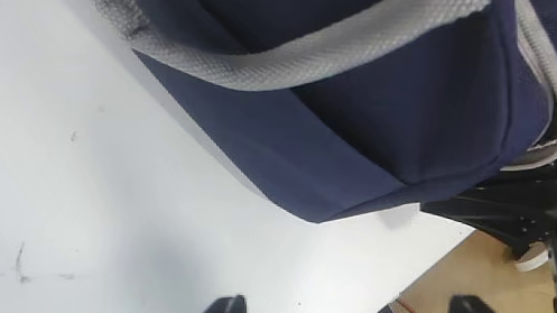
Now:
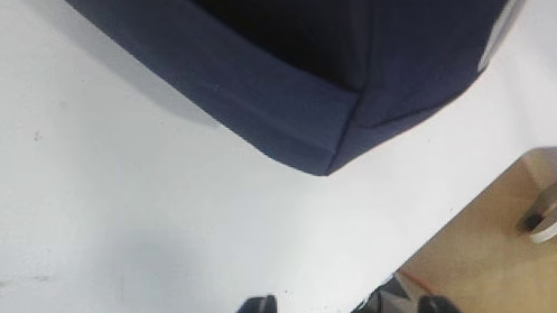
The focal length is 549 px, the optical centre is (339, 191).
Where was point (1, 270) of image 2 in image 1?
[28, 266]
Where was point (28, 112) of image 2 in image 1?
[67, 115]
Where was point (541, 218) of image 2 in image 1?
[528, 248]
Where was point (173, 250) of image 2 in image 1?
[193, 257]
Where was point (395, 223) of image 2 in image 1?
[404, 244]
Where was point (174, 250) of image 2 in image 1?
[194, 257]
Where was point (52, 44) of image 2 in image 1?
[94, 51]
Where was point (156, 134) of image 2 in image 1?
[186, 143]
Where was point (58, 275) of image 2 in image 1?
[83, 274]
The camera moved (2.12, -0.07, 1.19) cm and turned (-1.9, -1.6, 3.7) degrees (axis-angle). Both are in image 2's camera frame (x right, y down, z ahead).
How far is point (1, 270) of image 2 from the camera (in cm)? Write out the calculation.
Same point in image 1: (28, 266)
Lens distortion: small
With the camera's turn undone = (28, 266) rotated by (1.9, 1.6, -3.7) degrees = (54, 266)
Shift in x = 54 - 1 = 53 px
Pixels from centre = 54 - 339 = -285 px
Depth = (focal length * move right - pixels from centre * move ahead) / shift = (549 * 2.12 - (-285) * 1.19) / 53 = (1163.88 - (-339.15)) / 53 = 1503.03 / 53 = 28.4 cm
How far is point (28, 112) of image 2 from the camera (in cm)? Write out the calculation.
Same point in image 1: (67, 115)
Lens distortion: small
With the camera's turn undone = (67, 115) rotated by (1.9, 1.6, -3.7) degrees = (80, 115)
Shift in x = 80 - 28 = 52 px
Pixels from centre = 80 - 339 = -259 px
Depth = (focal length * move right - pixels from centre * move ahead) / shift = (549 * 2.12 - (-259) * 1.19) / 52 = (1163.88 - (-308.21)) / 52 = 1472.09 / 52 = 28.3 cm
